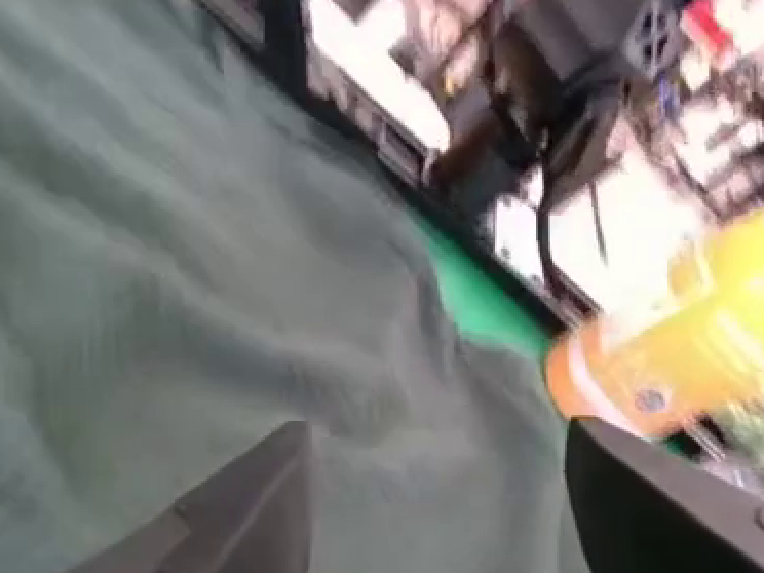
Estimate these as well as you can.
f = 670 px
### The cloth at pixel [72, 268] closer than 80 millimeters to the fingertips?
no

